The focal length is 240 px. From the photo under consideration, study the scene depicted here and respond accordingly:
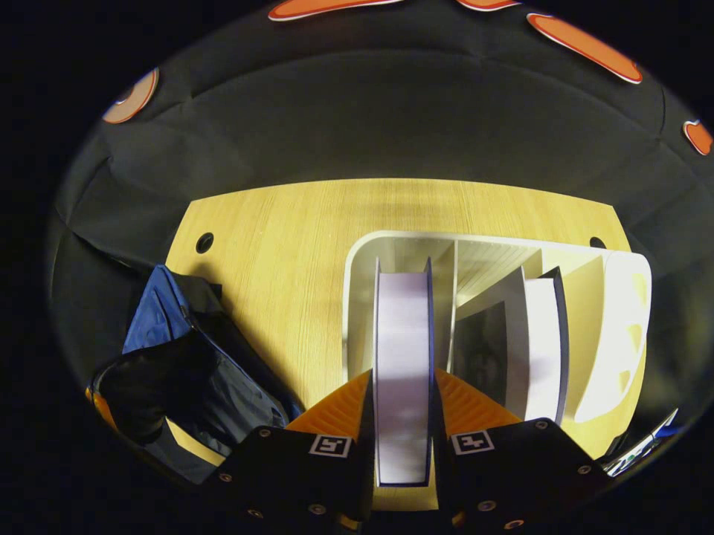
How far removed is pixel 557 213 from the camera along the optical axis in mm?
347

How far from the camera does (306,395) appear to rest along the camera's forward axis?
30.8 centimetres

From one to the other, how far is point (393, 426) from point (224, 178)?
1.635ft

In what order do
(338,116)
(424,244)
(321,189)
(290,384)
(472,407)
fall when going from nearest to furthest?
(472,407) → (424,244) → (338,116) → (290,384) → (321,189)

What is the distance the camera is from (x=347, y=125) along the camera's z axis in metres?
0.26

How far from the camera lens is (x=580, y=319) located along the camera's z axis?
174 mm

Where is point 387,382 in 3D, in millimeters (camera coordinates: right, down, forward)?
(15, 71, 115)

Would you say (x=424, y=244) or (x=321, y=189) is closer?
(x=424, y=244)

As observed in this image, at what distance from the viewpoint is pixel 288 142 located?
0.31 m

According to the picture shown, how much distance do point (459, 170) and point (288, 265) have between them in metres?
0.34

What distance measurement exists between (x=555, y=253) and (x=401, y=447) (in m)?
0.22

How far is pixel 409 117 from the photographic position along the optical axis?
0.23 metres

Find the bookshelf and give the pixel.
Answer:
(619, 327)

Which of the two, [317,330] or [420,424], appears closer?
[420,424]

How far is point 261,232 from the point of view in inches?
16.62

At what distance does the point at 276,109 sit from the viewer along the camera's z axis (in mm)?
225

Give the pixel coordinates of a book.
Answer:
(402, 349)

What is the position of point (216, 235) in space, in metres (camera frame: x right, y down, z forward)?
(-0.308, -0.079, 0.446)

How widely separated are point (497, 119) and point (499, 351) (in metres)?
0.28
